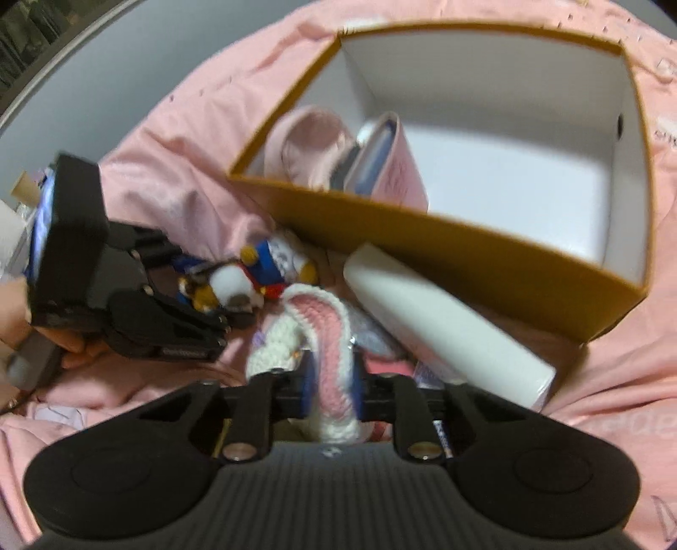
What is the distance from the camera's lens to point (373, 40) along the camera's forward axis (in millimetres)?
264

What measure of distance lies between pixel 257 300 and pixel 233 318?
28 mm

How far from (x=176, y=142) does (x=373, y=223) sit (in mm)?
235

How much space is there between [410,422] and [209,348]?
0.202 m

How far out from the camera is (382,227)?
0.202m

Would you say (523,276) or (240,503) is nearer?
(240,503)

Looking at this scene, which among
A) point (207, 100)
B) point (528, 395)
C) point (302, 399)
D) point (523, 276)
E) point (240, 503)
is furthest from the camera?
point (207, 100)

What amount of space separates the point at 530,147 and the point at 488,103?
0.071m

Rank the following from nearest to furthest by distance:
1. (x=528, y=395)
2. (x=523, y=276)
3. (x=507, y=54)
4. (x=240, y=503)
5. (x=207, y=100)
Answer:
(x=240, y=503), (x=528, y=395), (x=523, y=276), (x=507, y=54), (x=207, y=100)

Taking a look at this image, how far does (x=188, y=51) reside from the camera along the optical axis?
3.300ft

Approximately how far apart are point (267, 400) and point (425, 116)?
33.9 centimetres

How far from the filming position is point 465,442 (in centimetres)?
6.7

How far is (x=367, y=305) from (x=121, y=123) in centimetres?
137.1

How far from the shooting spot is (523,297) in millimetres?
177

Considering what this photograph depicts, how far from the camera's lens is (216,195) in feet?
0.981

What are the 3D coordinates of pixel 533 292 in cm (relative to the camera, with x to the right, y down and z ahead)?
(11.9, 0.3, 16.4)

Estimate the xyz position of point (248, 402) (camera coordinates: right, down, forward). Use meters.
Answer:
(-0.022, 0.030, 0.078)

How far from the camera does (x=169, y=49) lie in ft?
3.075

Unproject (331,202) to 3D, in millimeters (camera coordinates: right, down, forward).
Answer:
(-2, -56, 203)

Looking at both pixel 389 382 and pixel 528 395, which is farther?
pixel 528 395

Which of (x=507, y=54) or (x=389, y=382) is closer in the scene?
(x=389, y=382)

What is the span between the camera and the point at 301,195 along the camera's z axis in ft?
0.715

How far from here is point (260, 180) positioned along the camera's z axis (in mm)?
233
